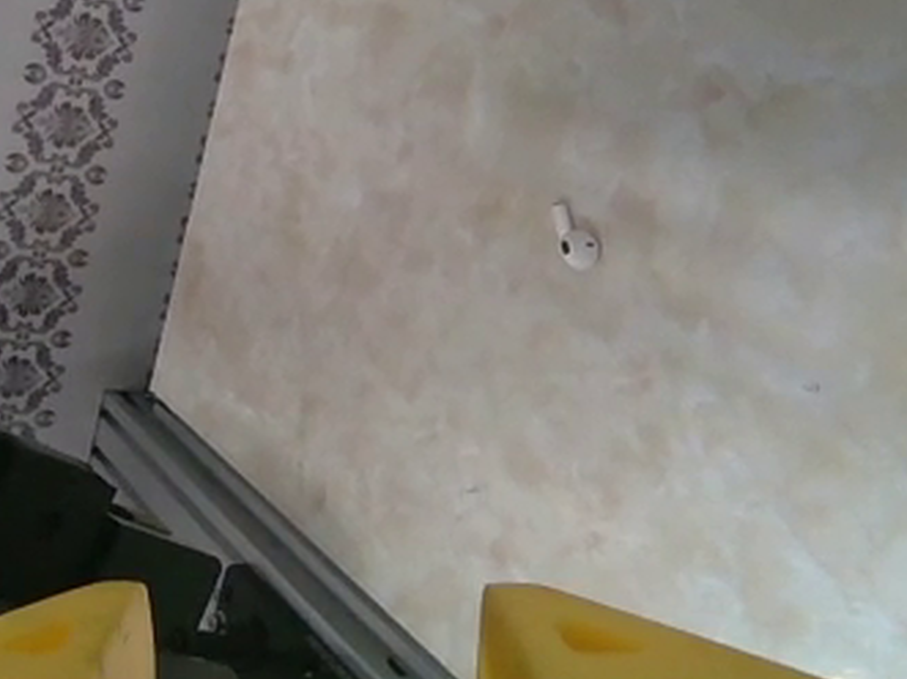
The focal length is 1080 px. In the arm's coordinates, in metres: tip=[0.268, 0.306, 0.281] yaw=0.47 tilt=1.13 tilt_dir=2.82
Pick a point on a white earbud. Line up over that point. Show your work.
White earbud: pixel (579, 250)
Spot straight below the gripper: right of the picture
Offset right in the picture ≈ -0.200 m
Offset up in the picture ≈ 0.106 m
Picture right, in the arm's axes = (cos(yaw), sin(yaw)) = (cos(0.47), sin(0.47)) = (0.892, 0.453)
Picture up, in the arm's axes = (-sin(yaw), cos(yaw)) = (-0.453, 0.892)
Move = offset right × picture right + offset up × picture up = -0.200 × (0.892, 0.453) + 0.106 × (-0.453, 0.892) = (-0.226, 0.004) m
Goal = tip + move = (0.268, 0.306) + (-0.226, 0.004) = (0.042, 0.310) m
Length of the move = √((-0.226)² + 0.004²) = 0.226 m
Lined up before the move (within 0.02 m)? 0.226 ≥ 0.02, so no
